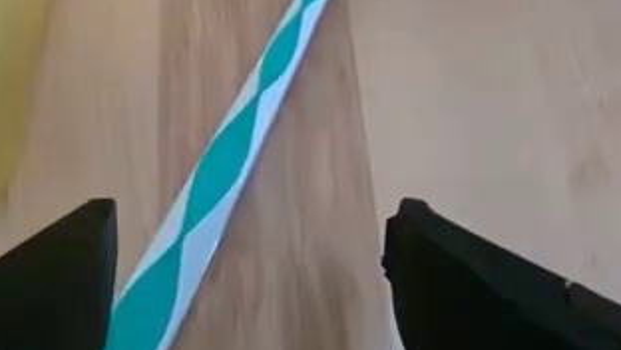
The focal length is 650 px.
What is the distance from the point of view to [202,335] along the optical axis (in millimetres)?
129

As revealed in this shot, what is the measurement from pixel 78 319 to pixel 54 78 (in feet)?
0.264

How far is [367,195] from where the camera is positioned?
0.477 feet

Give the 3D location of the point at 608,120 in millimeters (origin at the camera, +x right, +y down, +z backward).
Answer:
(66, -13, -161)

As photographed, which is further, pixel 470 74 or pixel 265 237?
pixel 470 74

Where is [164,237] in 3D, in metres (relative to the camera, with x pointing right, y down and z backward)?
(-0.029, 0.012, -0.125)

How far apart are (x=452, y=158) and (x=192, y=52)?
6.4 cm

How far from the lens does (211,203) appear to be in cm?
12.9

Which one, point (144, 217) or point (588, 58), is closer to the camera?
point (144, 217)

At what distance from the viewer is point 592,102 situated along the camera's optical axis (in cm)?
16.2

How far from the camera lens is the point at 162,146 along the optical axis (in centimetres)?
14.2

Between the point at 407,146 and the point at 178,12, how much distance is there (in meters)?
0.063

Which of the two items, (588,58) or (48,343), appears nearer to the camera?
(48,343)

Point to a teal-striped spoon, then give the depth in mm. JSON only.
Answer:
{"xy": [263, 96], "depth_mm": 138}

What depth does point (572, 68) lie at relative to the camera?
0.165 meters

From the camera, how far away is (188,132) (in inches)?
5.66

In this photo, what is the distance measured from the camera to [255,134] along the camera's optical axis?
5.35 inches
